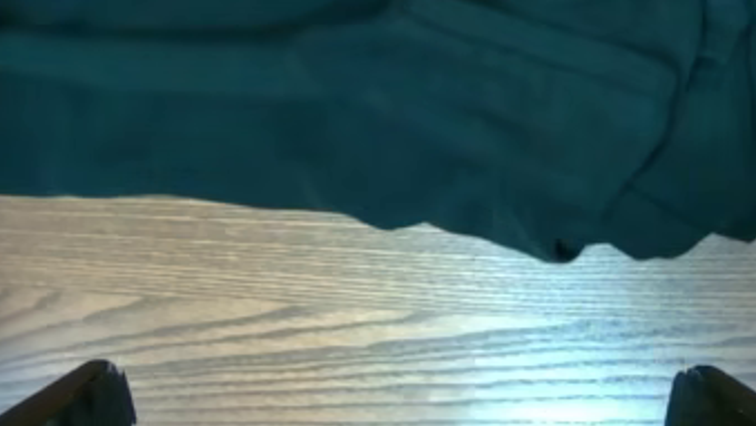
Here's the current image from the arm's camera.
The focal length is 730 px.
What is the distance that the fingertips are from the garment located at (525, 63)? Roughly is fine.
22 cm.
